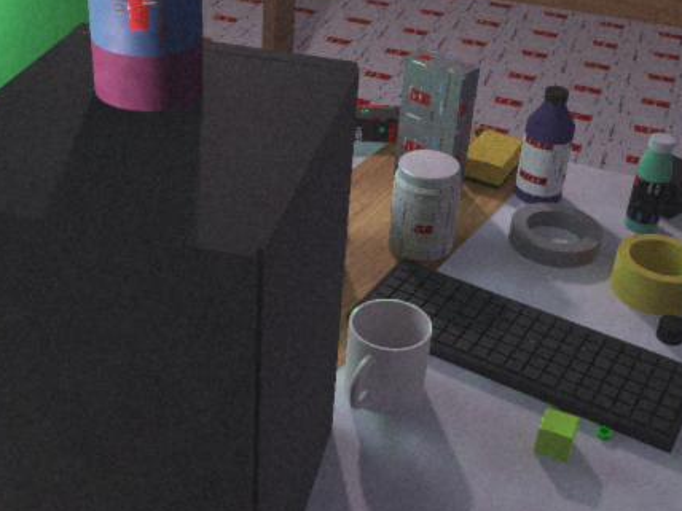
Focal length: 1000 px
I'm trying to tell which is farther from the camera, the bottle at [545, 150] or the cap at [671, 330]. The bottle
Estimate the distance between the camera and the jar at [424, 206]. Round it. 116 centimetres
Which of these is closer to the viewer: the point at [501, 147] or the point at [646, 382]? The point at [646, 382]
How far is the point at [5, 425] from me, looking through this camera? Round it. 66 centimetres
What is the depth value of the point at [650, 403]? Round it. 100 centimetres
